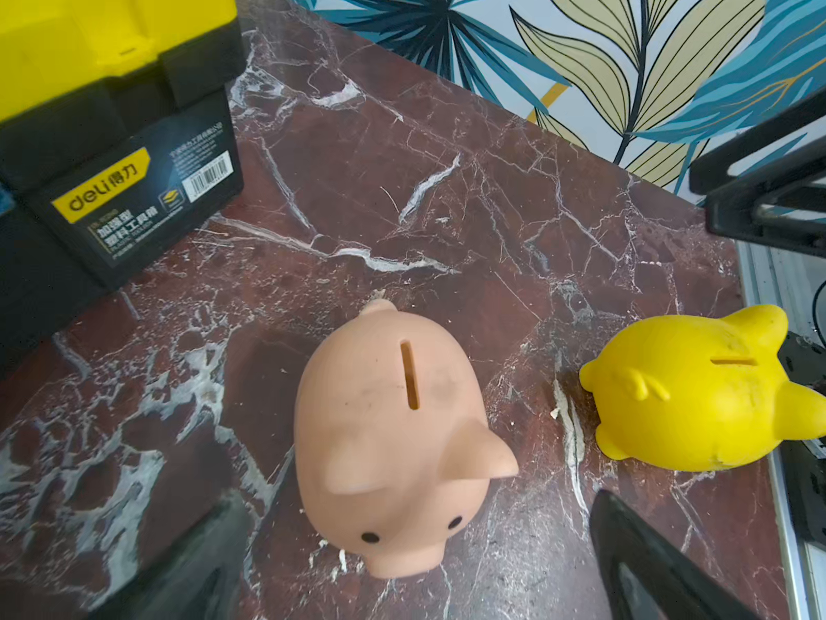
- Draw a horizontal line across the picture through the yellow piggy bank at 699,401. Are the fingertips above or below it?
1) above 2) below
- 2
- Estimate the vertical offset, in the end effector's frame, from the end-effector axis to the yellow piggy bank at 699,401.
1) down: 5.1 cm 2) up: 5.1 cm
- 1
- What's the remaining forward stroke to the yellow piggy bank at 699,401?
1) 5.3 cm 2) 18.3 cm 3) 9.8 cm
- 3
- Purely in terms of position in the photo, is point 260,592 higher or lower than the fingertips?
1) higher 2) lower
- 2
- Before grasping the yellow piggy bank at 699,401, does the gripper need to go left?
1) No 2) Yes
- 1
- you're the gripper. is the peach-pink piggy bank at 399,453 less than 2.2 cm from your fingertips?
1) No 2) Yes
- 1
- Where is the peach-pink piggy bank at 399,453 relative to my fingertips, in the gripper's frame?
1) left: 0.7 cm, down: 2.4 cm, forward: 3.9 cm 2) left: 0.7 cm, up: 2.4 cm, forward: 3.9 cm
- 1
